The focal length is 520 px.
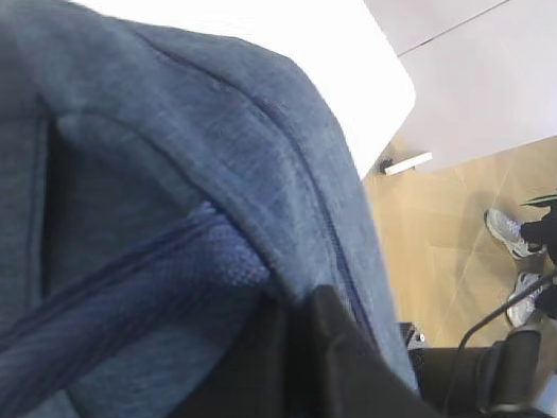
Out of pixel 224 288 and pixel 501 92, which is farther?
pixel 501 92

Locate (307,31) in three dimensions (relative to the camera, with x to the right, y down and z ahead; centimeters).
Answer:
(3.4, -21.4, 62.0)

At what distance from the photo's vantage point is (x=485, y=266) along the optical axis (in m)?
2.328

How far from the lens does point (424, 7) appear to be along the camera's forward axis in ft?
5.045

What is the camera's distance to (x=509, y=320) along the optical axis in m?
2.320

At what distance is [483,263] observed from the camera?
2327 millimetres

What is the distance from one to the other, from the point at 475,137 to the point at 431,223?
44.6cm

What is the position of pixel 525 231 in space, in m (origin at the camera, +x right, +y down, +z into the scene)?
(1.187, 0.109, 2.507)

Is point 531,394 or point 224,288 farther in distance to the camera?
point 531,394

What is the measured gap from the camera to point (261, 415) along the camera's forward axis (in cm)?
7.1

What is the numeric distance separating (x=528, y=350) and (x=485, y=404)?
0.061m

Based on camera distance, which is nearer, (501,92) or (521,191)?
(501,92)

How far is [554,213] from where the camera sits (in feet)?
7.869

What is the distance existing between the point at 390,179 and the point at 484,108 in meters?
0.431

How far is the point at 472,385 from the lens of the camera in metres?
0.484

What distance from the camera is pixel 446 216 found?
2.187 m

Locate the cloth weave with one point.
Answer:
[193, 139]

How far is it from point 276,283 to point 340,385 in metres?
0.027
